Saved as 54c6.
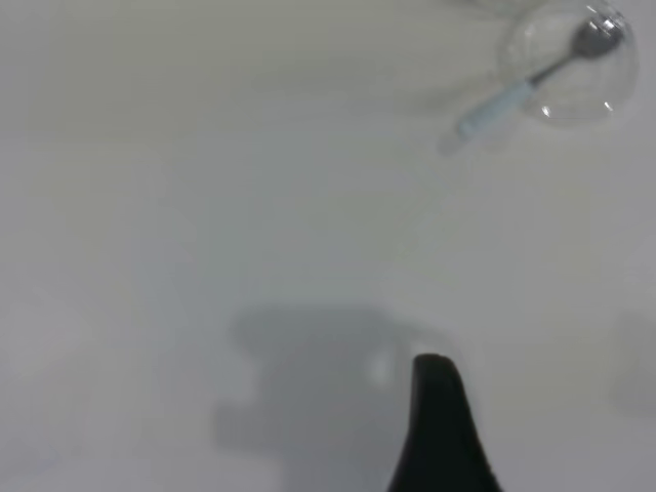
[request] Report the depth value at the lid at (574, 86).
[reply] ~425 mm
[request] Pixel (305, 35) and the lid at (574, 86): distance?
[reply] ~186 mm
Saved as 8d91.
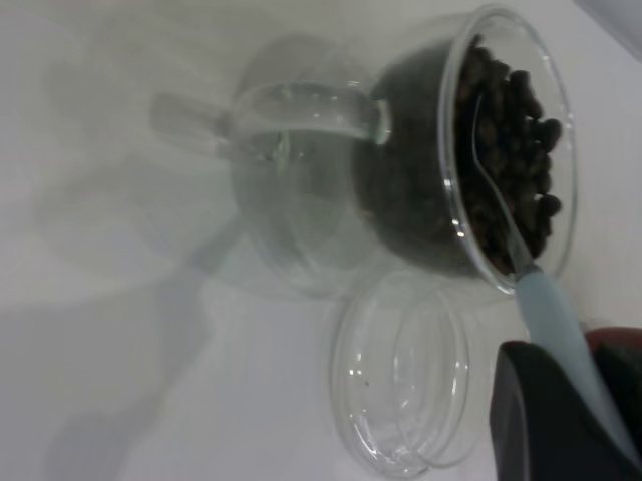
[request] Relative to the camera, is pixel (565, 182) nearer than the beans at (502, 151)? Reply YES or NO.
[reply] NO
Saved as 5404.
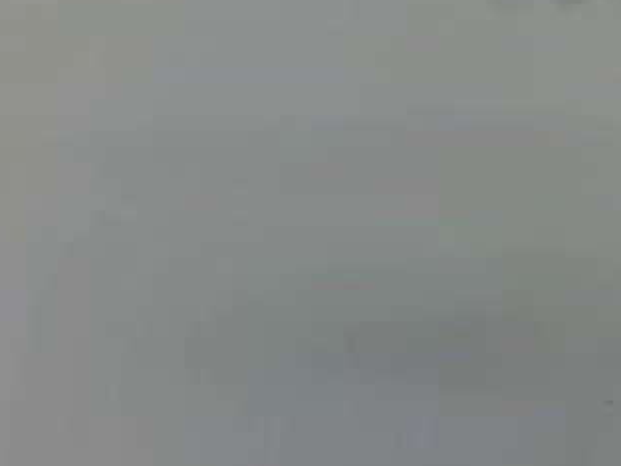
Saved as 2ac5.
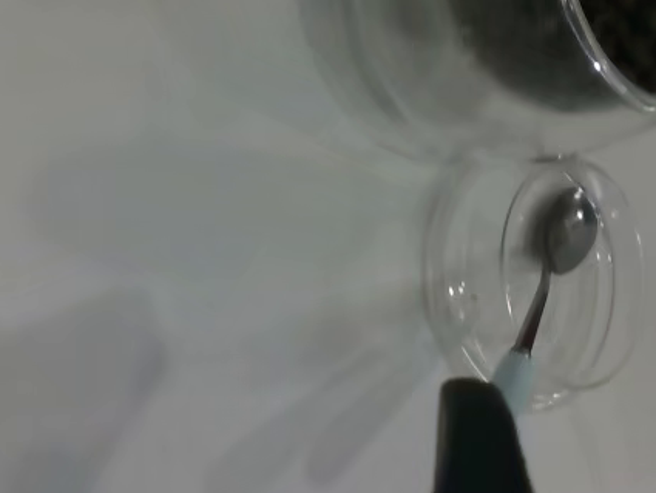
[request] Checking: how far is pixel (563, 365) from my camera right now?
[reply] ~328 mm
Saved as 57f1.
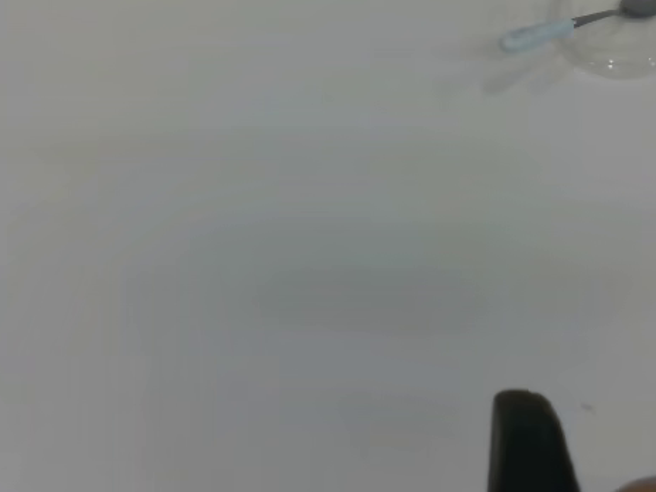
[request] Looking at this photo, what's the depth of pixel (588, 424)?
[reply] ~460 mm
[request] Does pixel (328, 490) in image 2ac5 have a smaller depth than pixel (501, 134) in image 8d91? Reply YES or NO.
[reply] NO
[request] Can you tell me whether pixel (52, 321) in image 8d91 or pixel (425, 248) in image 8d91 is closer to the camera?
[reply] Pixel (52, 321) in image 8d91
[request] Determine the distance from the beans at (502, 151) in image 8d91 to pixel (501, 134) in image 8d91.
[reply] ~5 mm
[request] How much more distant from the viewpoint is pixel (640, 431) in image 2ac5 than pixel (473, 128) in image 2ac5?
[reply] ~50 mm
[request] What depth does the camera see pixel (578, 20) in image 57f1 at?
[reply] ~577 mm
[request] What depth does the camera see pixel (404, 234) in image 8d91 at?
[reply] ~197 mm
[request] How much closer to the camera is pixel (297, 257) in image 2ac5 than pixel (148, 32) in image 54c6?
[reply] 184 mm
